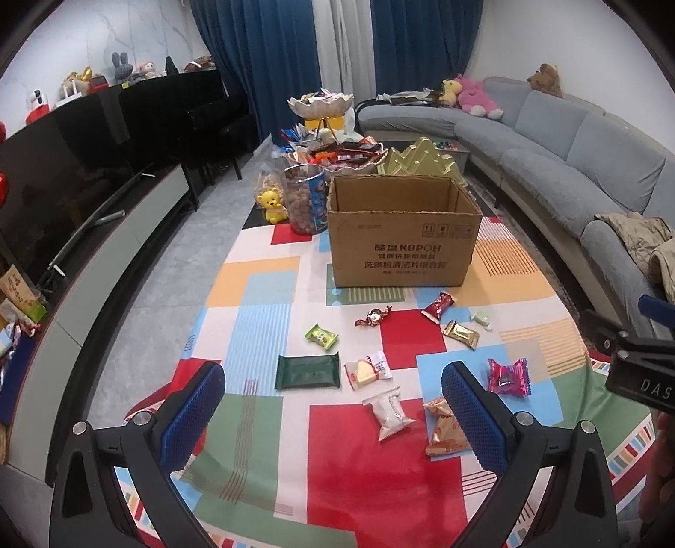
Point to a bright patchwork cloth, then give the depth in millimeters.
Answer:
[358, 481], 237 millimeters

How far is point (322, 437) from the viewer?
28.2cm

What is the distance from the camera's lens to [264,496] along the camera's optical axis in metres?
0.219

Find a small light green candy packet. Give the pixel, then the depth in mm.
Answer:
(321,337), 381 mm

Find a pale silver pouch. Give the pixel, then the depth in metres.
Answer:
(389, 413), 0.274 metres

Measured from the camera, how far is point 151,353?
0.855 metres

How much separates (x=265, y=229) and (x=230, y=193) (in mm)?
1486

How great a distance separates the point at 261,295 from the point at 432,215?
324 millimetres

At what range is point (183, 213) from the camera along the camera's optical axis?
1.680m

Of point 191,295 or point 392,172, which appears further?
point 191,295

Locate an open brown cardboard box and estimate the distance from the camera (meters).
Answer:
[403, 237], 0.379 meters

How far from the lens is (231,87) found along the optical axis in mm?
2123

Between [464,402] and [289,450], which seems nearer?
[464,402]

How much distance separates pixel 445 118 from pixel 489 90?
941mm

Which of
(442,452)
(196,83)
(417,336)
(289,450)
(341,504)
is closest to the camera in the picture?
(341,504)

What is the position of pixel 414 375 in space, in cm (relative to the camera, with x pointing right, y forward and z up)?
(10.8, 33.4, -14.0)

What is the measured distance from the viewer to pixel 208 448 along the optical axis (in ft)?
0.880

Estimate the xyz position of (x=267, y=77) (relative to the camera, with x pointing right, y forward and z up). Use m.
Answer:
(-0.690, 2.034, 1.990)

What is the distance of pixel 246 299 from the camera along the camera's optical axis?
467mm

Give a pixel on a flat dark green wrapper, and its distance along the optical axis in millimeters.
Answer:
[307, 372], 344 millimeters

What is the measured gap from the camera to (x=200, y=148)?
5.750 ft
